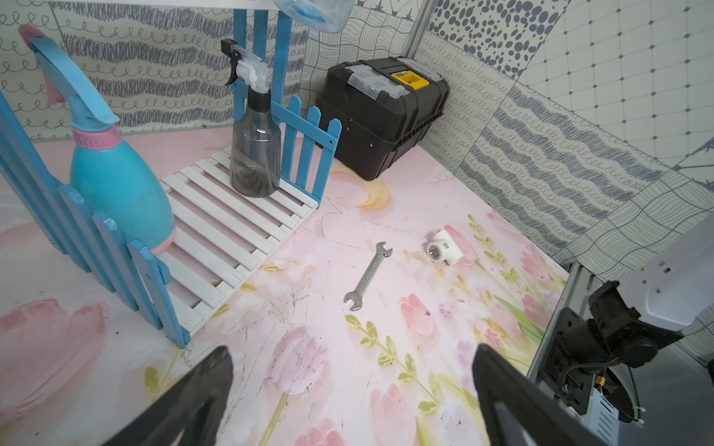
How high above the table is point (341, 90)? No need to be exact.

It's 15 cm up.

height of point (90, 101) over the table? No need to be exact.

It's 20 cm up.

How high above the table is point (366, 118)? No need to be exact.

Its height is 13 cm.

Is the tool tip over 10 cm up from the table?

yes

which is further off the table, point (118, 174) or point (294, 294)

Point (118, 174) is higher.

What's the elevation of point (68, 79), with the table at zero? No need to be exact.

It's 21 cm up.

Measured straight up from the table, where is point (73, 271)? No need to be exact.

Its height is 0 cm.

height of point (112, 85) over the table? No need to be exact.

Its height is 7 cm.

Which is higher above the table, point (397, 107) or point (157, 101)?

It's point (397, 107).

